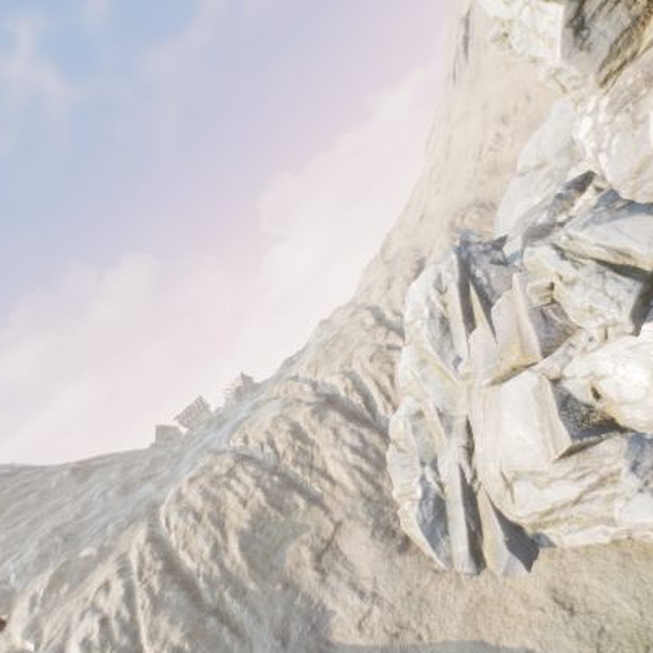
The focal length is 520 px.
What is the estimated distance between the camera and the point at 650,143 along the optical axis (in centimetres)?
2169

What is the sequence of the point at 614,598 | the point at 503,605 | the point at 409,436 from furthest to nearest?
the point at 409,436, the point at 503,605, the point at 614,598

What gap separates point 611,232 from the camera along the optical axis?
20.9 meters

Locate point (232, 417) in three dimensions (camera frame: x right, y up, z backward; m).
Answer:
(-12.23, -11.88, -65.40)

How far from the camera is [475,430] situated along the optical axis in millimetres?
24649

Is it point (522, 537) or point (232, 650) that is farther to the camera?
point (232, 650)

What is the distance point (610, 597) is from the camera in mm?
16784

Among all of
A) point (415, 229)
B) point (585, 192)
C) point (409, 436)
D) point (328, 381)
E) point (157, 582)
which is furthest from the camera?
point (415, 229)

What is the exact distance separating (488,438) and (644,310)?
8.10 m

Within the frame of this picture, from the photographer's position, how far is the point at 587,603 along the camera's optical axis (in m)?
17.1

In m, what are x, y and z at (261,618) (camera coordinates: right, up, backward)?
(-3.42, -15.25, -25.97)

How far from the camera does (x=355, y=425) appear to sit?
3507 centimetres

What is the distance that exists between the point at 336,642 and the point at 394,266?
43.6 metres

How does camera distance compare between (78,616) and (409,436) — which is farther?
(78,616)

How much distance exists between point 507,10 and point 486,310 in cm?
1464

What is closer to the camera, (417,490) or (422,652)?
(422,652)

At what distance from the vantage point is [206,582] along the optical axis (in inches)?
1175

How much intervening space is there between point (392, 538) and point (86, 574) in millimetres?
28836

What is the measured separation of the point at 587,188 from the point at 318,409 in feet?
76.7

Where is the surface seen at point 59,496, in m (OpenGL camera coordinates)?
(-40.39, -25.83, -74.32)

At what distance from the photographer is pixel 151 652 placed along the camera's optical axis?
26.5 meters

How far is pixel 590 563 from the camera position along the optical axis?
1831 cm

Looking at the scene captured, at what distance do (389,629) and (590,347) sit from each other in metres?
14.3
